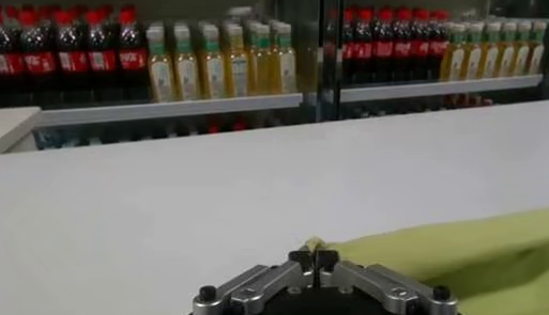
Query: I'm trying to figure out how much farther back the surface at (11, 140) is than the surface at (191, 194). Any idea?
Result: Approx. 21.8 cm.
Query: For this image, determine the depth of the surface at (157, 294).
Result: Approx. 24.5 cm.
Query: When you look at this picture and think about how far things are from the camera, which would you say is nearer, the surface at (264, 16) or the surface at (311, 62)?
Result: The surface at (311, 62).
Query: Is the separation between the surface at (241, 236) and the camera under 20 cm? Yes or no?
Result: No.
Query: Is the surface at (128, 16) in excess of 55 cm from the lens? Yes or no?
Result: Yes.
